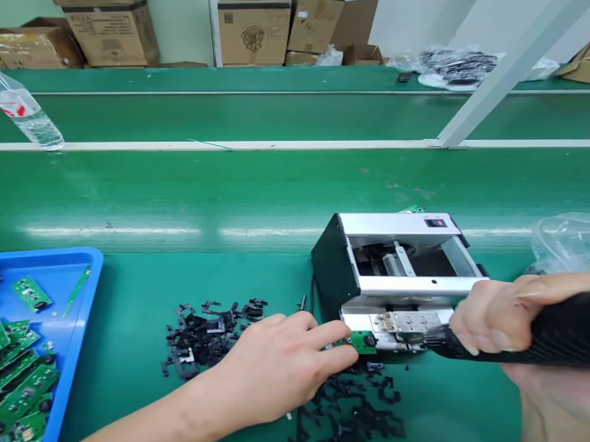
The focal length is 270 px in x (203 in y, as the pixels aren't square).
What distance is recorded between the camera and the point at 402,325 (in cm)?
28.2

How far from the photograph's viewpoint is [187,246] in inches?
16.91

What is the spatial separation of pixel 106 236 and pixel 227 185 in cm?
27.6

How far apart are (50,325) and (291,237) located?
15.80 inches

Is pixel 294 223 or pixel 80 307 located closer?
pixel 80 307

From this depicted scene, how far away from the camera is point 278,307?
368 millimetres

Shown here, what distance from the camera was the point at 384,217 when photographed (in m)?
0.325

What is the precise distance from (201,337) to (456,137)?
31.87 inches

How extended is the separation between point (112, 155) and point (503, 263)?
0.863 m

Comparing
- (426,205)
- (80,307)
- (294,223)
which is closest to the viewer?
(80,307)

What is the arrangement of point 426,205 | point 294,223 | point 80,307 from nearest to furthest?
point 80,307, point 294,223, point 426,205

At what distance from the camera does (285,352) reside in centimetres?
20.6

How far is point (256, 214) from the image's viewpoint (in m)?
0.512

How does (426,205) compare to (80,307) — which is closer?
(80,307)

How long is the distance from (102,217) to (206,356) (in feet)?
1.255

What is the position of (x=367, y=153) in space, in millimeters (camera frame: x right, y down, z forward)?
(172, -219, 733)

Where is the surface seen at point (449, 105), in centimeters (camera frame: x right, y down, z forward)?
(55.0, -55.6, 116.5)

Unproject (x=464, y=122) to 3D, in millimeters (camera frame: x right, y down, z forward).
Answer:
(364, -286, 707)

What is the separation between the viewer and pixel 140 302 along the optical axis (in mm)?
346

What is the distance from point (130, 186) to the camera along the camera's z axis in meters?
0.528

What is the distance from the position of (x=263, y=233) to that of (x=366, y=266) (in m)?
0.181

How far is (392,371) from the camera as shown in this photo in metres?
0.338

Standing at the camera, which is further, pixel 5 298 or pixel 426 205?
pixel 426 205
